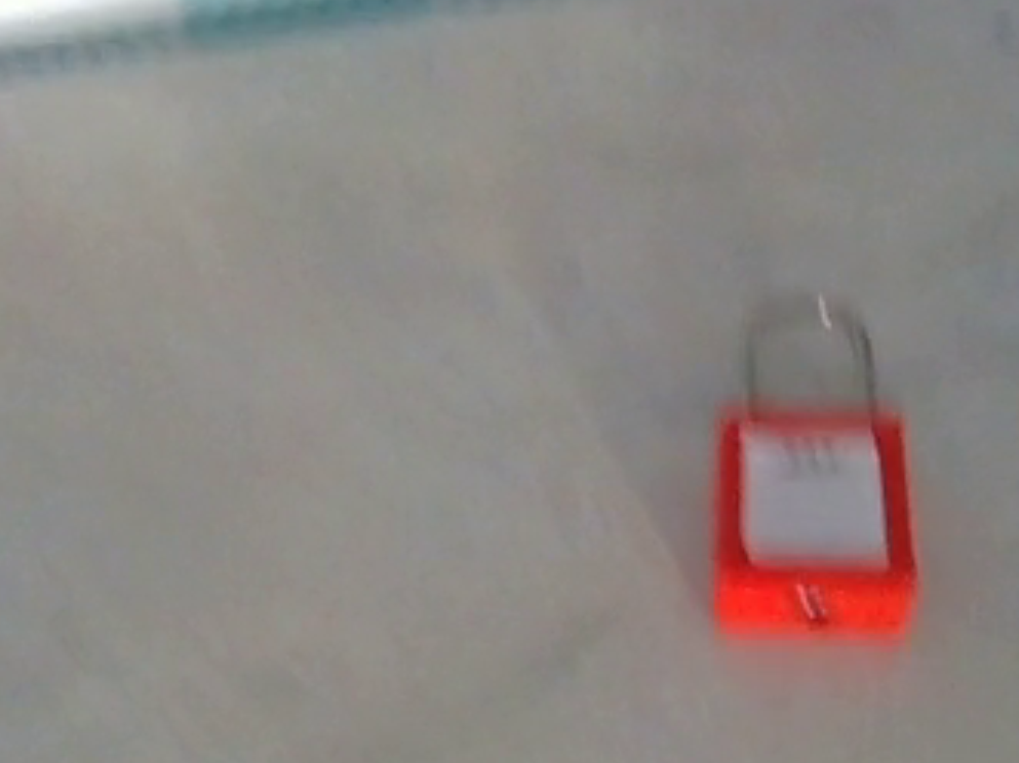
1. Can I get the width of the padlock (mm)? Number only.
38
